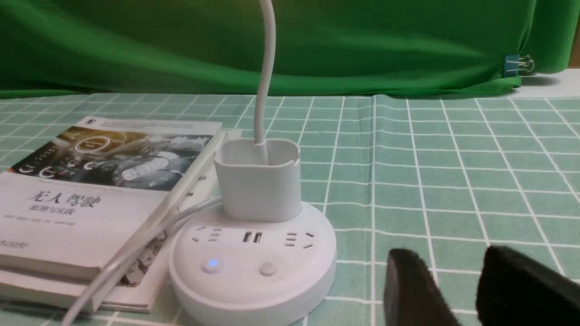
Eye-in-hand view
Q1. How much extra depth does point (197, 108) have over point (481, 172)? In millimetres, please. Format: JSON
A1. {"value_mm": 174}

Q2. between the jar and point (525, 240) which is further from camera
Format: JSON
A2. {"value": null}

Q3. Does this frame include the glowing button? Format: JSON
A3. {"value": true}

Q4. At which pixel can you see the unlit button, and how far away, in millimetres? Format: JSON
A4. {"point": [268, 268], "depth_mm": 305}

Q5. Measure the straight-line distance from point (2, 156) to point (531, 230). In millimetres, please. Format: JSON
A5. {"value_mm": 612}

